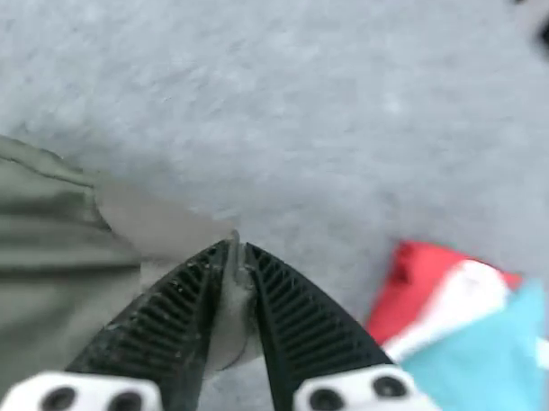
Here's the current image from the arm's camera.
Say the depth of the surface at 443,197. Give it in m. ~0.282 metres
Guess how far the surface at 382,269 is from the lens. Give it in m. ~0.276 metres
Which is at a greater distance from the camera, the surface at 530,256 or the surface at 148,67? The surface at 530,256
